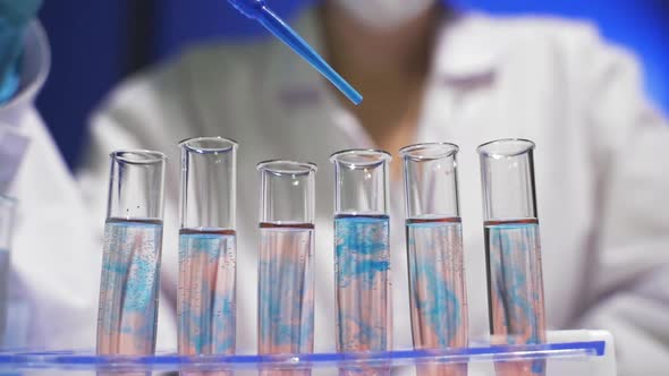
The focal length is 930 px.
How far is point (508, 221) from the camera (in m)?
0.275
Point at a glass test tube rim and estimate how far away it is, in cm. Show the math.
Location: (498, 154)
Opposite edges: (476, 151), (535, 145)
Apparent size = sqrt((535 - 476)^2 + (151 - 145)^2) = 59 px
Actual size: about 1.8 cm
Distance = focal length * actual size / apparent size = 930 * 1.8 / 59 = 28.4 cm
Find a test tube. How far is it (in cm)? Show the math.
Location: (206, 246)
Opposite edges: (206, 352), (209, 137)
Apparent size = sqrt((209 - 206)^2 + (352 - 137)^2) = 215 px
Actual size: about 6.3 cm
Distance = focal length * actual size / apparent size = 930 * 6.3 / 215 = 27.3 cm
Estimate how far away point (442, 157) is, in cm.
27.7
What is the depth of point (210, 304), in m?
0.266
